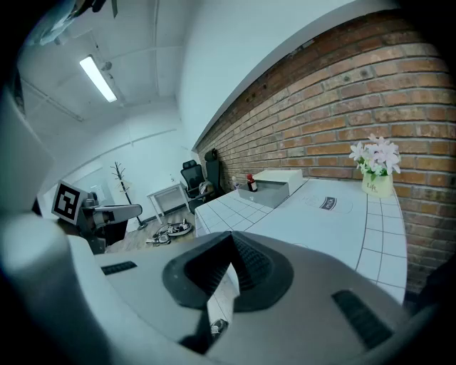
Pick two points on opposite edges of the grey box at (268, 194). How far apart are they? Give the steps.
Physical size ≈ 24.0 cm
Edge pixels: (238, 192), (287, 196)
Apparent size = √((287 − 238)² + (196 − 192)²) = 49 px
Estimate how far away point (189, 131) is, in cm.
217.0
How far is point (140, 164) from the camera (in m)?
2.342
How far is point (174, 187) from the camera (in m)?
2.600
